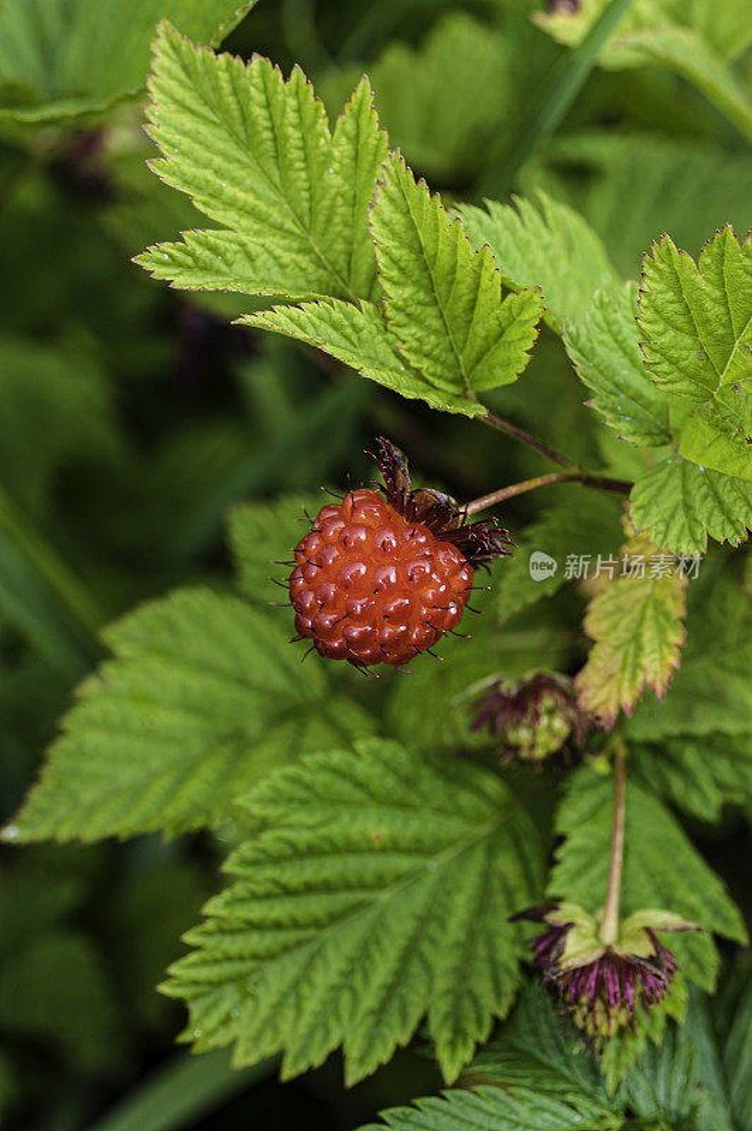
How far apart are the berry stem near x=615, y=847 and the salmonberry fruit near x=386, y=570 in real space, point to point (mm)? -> 54 mm.
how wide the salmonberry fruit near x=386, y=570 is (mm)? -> 21 mm.
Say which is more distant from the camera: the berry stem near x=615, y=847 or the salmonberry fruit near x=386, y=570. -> The berry stem.
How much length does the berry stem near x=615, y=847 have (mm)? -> 25 mm.
